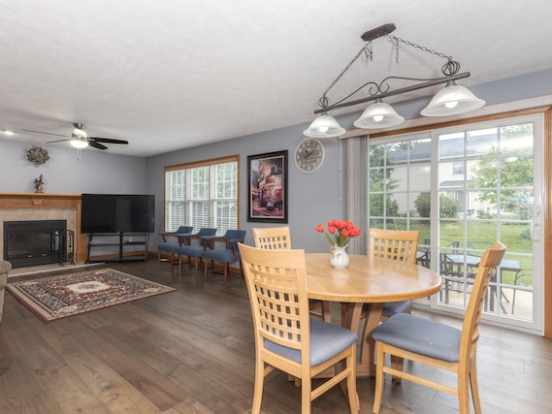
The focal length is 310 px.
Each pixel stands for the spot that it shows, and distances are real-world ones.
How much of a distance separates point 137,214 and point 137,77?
4239 millimetres

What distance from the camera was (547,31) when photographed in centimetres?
232

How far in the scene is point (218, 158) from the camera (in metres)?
6.03

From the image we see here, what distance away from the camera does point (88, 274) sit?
5207 millimetres

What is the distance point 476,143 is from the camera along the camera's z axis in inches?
135

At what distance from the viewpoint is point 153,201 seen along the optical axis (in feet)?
22.0

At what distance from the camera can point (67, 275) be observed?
5.11 meters

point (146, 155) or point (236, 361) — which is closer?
point (236, 361)

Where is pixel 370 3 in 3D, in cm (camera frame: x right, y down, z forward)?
(59, -128, 195)

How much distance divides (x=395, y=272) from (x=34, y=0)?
294cm

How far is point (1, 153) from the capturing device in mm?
5522

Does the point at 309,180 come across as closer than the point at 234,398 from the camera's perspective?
No

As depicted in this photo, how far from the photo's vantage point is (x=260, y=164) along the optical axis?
5.31 meters

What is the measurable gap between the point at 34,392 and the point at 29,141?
5.46 meters

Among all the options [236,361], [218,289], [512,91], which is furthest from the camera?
[218,289]

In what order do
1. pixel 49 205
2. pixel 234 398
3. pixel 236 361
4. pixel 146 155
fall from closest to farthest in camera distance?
pixel 234 398 < pixel 236 361 < pixel 49 205 < pixel 146 155

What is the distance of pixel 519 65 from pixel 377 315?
8.63ft

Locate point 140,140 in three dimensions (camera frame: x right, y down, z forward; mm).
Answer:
(-2610, -1283, 5757)

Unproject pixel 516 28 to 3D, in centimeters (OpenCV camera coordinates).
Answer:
(172, -128, 228)

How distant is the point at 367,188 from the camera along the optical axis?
4045 millimetres

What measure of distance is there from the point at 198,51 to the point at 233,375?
8.38 feet

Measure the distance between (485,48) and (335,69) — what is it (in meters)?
1.19
